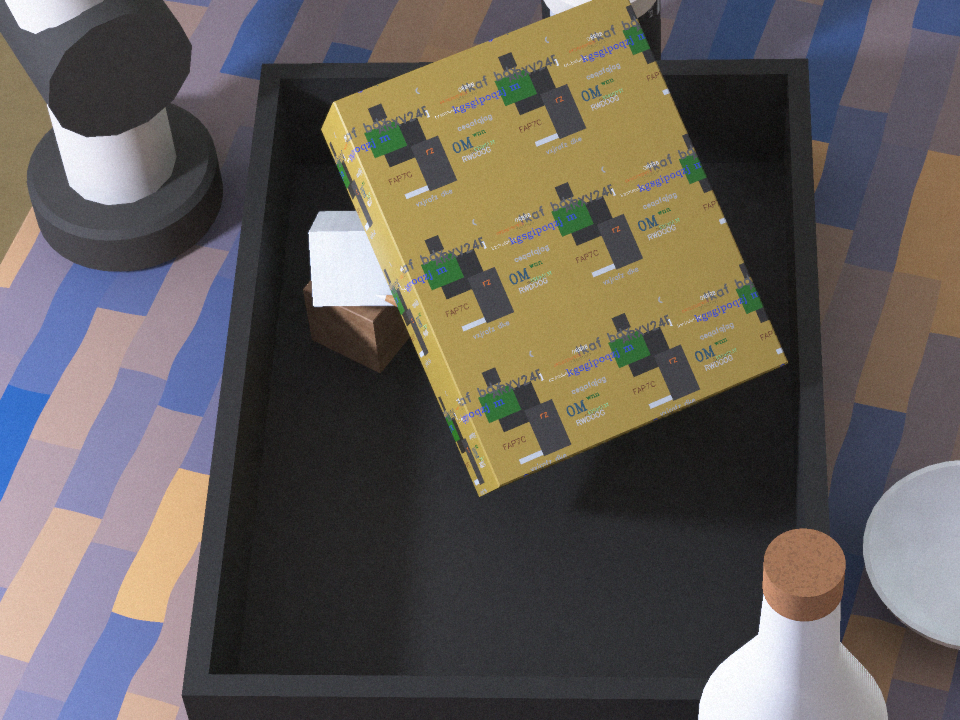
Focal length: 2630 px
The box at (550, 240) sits 1.3 m from the camera.
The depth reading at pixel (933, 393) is 1.4 m.
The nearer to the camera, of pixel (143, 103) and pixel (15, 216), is pixel (143, 103).
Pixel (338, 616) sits 1.3 m from the camera.
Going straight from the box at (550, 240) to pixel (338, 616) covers 0.2 m.
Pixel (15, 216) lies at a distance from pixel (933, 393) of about 1.2 m.
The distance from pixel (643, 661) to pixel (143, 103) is 0.4 m.
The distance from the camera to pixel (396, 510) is 1.4 m.
